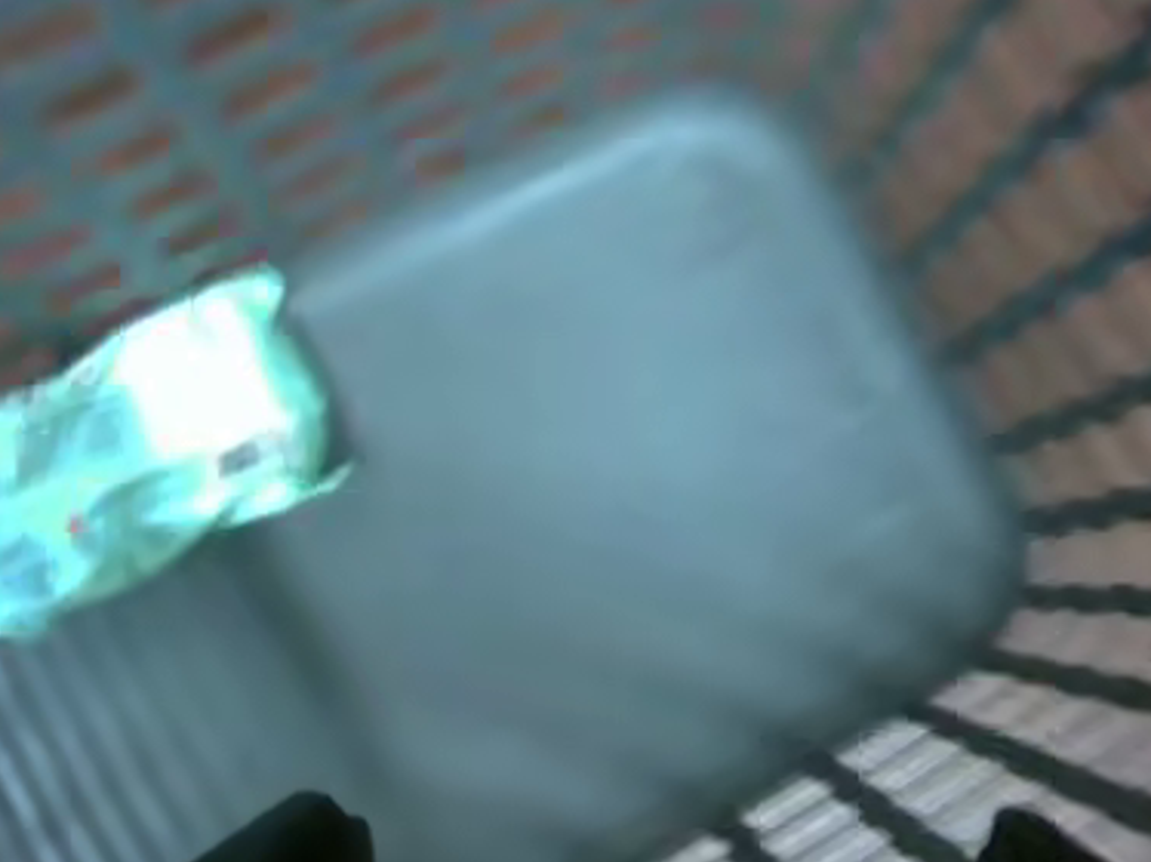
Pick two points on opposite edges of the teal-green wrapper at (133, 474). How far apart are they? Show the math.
True span ≈ 6.7 cm
Endpoints: (79, 362), (174, 559)
Apparent span = √((174 - 79)² + (559 - 362)²) = 219 px
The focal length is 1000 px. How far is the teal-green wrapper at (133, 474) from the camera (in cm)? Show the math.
Distance from the camera = focal length × true span / apparent span = 1000 × 6.7 / 219 = 30.6 cm
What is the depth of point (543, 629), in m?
0.338
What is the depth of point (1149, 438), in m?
0.274
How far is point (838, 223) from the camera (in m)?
0.361
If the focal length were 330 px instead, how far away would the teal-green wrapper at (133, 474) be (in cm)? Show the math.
Distance from the camera = focal length × true span / apparent span = 330 × 6.7 / 219 = 10.1 cm
